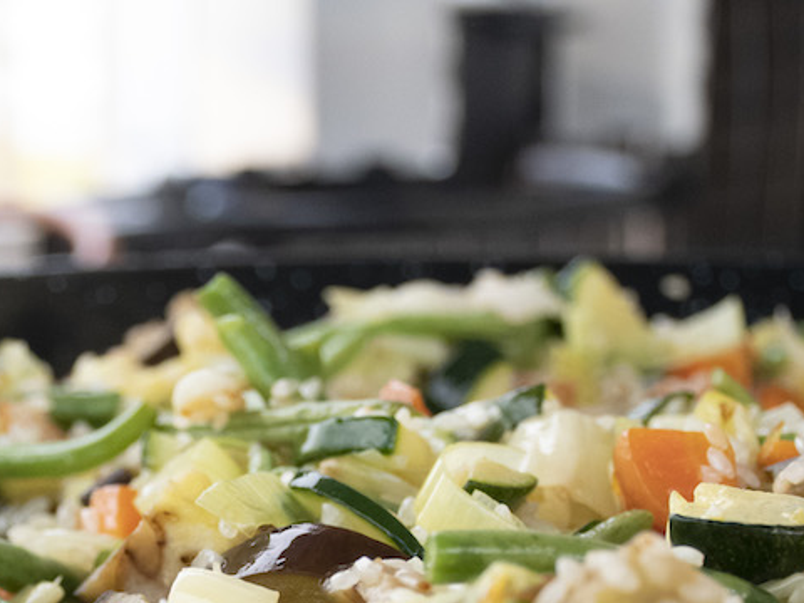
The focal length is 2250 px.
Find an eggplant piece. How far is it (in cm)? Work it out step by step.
Location: (302, 561)
Endpoints: (225, 568), (399, 553)
Span in pixels = √((399 − 225)² + (568 − 553)²) = 175 px
Physical span ≈ 3.3 cm
Depth = focal length × physical span / span in pixels = 2250 × 3.3 / 175 = 42.4 cm
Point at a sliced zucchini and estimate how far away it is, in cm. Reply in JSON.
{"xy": [769, 530], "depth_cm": 39.4}
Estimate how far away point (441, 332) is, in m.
0.59
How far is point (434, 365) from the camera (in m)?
0.60
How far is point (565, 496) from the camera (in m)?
0.45
